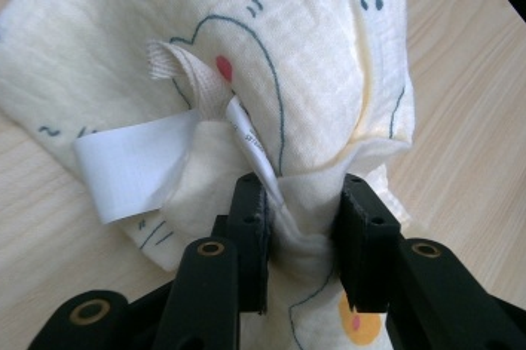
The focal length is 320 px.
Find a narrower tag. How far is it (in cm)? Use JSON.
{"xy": [253, 146], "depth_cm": 8.8}
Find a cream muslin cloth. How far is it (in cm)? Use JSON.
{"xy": [305, 82], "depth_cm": 8.1}
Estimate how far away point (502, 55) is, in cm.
24.6
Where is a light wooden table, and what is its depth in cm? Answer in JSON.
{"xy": [491, 149], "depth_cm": 21.3}
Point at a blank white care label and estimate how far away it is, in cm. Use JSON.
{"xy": [134, 162], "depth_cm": 10.5}
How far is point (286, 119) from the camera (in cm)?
8.3
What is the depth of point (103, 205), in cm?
11.8
